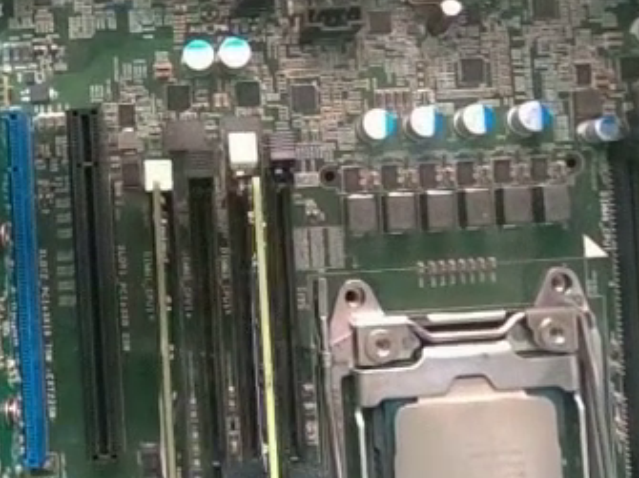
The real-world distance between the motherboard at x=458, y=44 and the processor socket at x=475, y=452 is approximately 11 centimetres.
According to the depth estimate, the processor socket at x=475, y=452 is 20 centimetres from the camera.
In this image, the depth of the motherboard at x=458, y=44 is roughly 21 centimetres.
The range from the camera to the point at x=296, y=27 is 20 centimetres.
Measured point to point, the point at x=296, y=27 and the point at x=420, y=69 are 4 centimetres apart.
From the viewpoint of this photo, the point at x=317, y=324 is 20 centimetres away.
